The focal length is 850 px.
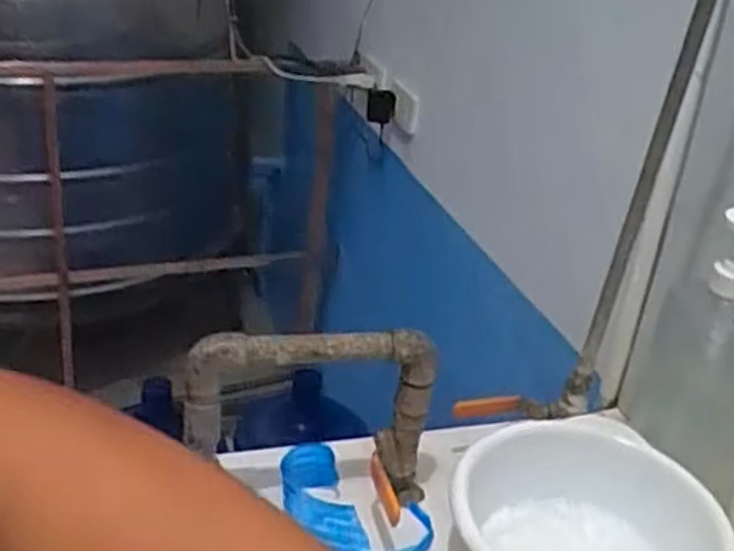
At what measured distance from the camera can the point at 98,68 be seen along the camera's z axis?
4.911ft

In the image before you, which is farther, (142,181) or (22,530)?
(142,181)

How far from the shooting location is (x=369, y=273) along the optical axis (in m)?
1.685

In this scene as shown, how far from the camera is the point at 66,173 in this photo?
161.2cm

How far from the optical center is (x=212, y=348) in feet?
2.006

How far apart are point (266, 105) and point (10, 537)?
1425 millimetres

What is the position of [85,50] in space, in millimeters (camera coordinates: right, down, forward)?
(-573, -459, 1749)

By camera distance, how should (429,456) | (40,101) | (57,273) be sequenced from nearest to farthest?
(429,456) → (40,101) → (57,273)

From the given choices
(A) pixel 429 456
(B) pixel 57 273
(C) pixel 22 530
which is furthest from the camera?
(B) pixel 57 273

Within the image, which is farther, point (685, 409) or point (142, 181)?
point (142, 181)

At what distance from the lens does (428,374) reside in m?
0.665

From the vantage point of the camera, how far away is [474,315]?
1.607 metres

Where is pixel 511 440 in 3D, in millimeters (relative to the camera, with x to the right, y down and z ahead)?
(121, 138, 710)

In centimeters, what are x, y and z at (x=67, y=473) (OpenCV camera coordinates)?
(-9.9, 6.5, 28.3)

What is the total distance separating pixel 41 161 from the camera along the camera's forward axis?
1.584 metres

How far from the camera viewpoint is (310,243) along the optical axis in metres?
1.750

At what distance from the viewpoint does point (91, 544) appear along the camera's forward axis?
0.274m

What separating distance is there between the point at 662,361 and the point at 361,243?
998 mm

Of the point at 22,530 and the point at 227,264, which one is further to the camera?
the point at 227,264

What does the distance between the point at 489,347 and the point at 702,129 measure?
0.893m

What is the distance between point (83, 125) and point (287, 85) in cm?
38.9

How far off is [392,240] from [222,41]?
22.19 inches

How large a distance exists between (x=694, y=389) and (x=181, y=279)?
1.248 metres
